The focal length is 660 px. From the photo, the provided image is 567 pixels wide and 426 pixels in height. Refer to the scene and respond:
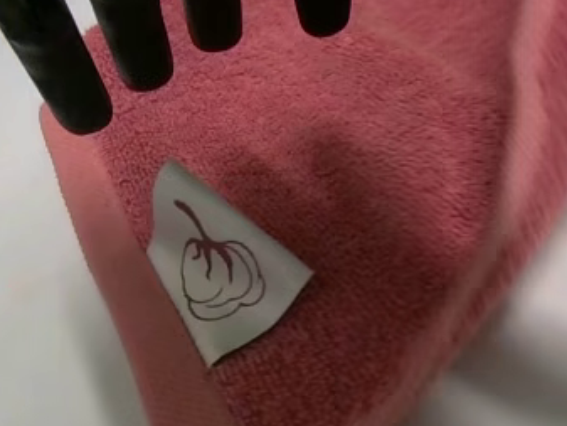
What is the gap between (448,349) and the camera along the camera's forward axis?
139 millimetres

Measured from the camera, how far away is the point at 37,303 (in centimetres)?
20.6

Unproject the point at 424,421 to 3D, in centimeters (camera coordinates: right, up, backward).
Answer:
(3.0, -4.4, -13.4)

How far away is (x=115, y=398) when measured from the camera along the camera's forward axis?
0.165 m

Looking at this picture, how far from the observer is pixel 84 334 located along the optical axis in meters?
0.188

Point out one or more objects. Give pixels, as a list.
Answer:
- small white label (226, 263)

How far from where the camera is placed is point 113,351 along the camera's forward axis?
179 mm

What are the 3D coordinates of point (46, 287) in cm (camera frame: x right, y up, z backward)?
(-7.4, -2.4, -21.2)

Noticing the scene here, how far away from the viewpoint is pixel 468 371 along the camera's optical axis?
0.140 m

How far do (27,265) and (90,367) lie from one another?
65mm

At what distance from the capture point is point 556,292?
14.8cm

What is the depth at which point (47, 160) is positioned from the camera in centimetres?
28.8
